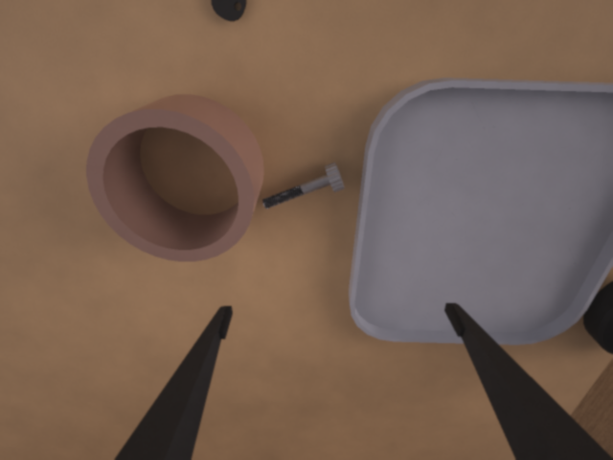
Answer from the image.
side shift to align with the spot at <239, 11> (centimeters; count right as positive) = -5.0
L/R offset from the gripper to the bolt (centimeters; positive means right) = -1.3
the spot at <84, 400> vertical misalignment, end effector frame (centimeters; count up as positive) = -24.3
